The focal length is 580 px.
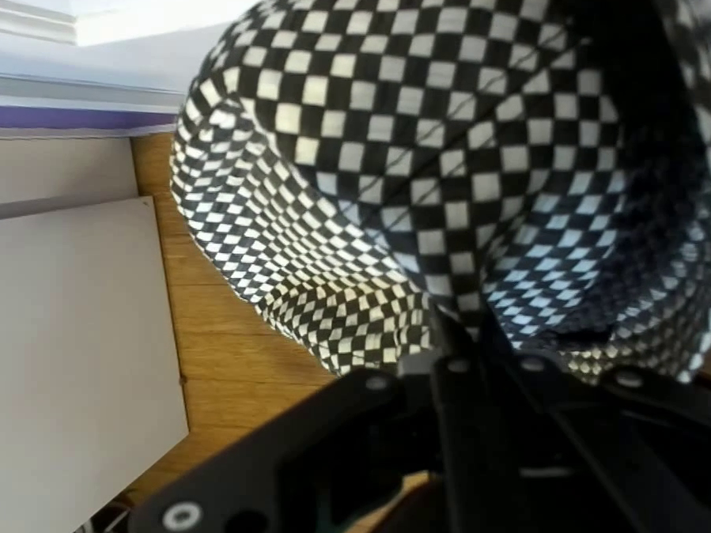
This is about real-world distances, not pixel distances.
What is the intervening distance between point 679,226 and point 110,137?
140.6 centimetres

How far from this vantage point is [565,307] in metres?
0.174

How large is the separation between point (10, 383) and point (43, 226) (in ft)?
1.023

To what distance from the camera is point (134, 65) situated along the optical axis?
1.620ft

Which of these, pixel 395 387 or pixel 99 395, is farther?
pixel 99 395

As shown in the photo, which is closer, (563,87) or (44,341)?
(563,87)

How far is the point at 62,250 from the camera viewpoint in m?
1.212

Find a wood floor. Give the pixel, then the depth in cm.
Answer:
(224, 344), 158.5 cm

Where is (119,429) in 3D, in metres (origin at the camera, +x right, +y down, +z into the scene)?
(-0.577, 0.398, 1.412)

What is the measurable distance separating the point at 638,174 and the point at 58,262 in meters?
1.258

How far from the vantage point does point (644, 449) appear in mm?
92

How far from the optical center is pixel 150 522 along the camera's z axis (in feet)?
0.270

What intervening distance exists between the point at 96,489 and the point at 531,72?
4.927ft

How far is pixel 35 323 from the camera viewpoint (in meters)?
1.153

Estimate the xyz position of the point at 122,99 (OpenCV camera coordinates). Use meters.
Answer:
(-0.245, -0.176, 0.615)

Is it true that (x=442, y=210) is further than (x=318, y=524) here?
Yes

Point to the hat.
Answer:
(449, 179)

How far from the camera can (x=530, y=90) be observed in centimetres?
12.6

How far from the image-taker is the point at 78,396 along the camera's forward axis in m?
1.277
